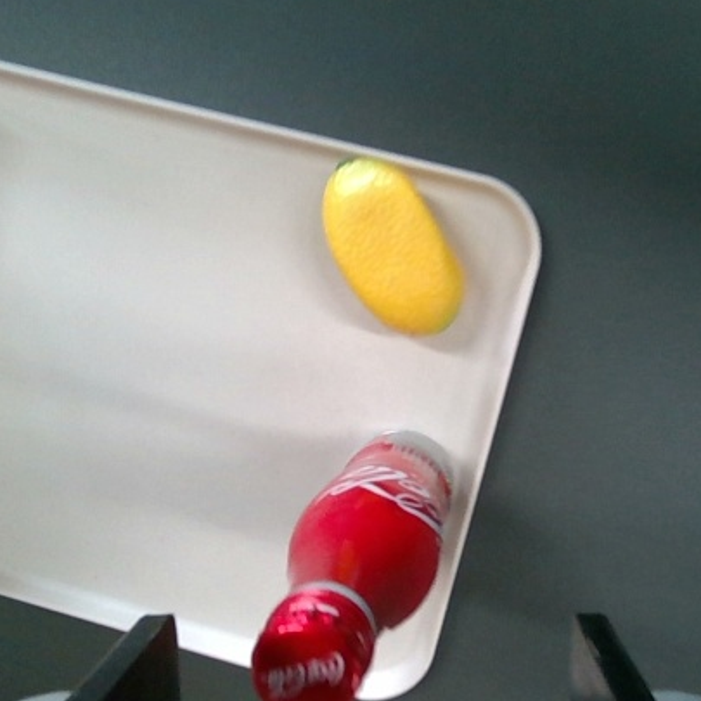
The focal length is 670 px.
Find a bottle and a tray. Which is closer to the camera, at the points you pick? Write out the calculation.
Bottle: at (364, 563), depth ~ 20.6 cm
Tray: at (106, 379), depth ~ 34.9 cm
Depths: 20.6 < 34.9
Closer to the camera: bottle
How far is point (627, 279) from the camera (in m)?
0.322
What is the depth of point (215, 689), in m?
0.366
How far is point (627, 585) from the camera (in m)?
0.339
